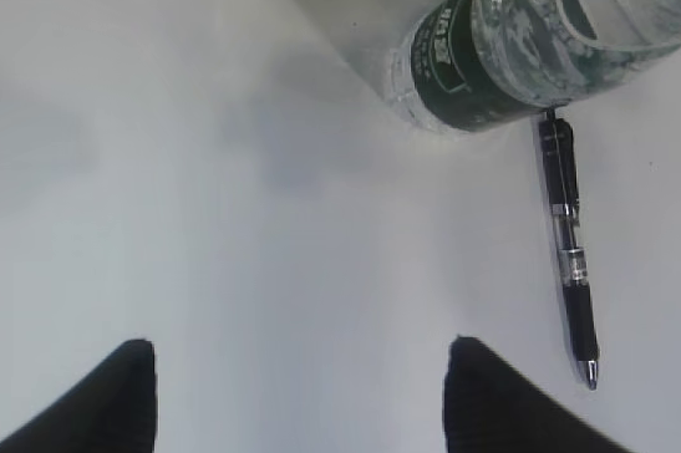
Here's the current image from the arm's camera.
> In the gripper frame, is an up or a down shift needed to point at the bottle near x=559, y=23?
up
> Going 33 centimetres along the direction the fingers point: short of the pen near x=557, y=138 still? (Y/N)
N
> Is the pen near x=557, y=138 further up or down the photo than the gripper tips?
up
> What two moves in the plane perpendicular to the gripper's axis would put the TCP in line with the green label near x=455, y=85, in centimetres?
right: 5.9 centimetres; up: 3.8 centimetres
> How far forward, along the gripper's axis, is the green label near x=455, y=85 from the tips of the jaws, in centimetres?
13.4 centimetres
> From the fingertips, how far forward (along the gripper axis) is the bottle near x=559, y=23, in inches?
3.2 inches
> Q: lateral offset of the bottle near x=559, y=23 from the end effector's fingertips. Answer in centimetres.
right: 7.3 centimetres
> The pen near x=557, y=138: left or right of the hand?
right
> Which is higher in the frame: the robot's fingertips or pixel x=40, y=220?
pixel x=40, y=220
